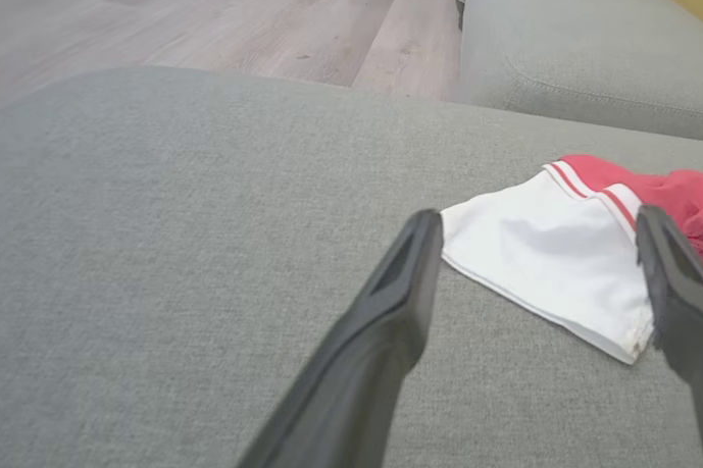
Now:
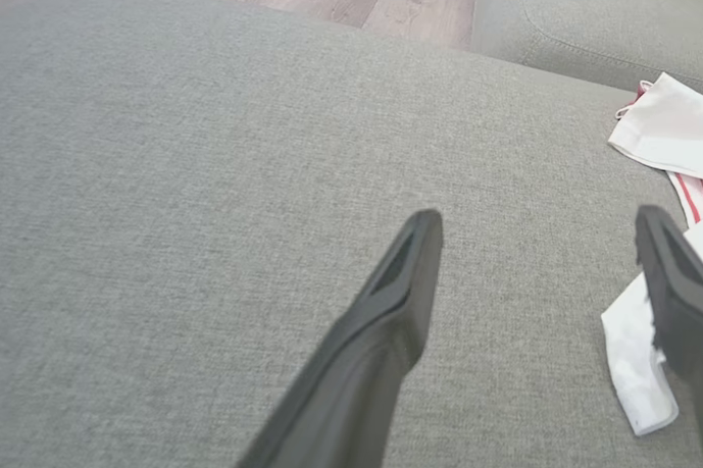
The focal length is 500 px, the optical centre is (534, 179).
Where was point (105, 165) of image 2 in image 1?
[126, 240]
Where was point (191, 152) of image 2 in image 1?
[202, 221]
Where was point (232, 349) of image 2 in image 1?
[250, 398]
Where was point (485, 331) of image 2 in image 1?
[477, 365]
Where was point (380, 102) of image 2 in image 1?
[372, 160]
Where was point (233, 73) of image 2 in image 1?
[235, 145]
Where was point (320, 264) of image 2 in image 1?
[325, 315]
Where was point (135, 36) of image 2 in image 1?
[143, 116]
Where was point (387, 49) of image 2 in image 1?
[376, 108]
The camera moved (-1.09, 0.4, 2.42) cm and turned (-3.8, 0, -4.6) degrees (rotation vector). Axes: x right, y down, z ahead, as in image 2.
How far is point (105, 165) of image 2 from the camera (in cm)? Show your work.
Match in image 1: (126, 240)
Lens distortion: too large to triangulate
Depth by eye ≈ 21.2 cm
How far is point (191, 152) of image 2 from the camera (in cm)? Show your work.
Match in image 1: (202, 221)
Lens distortion: small
Corrected for the turn = (202, 221) rotated by (3.8, 0, 4.6) degrees = (202, 161)
Disparity in x = 202 − 191 = 11 px
Pixels from centre = 202 − 534 = -332 px
Depth = (focal length × move right − pixels from centre × move ahead) ÷ disparity = (500 × (-1.09) − (-332) × 2.42) ÷ 11 = (-545 − (-803.44)) ÷ 11 = 258.44 ÷ 11 = 23.5 cm
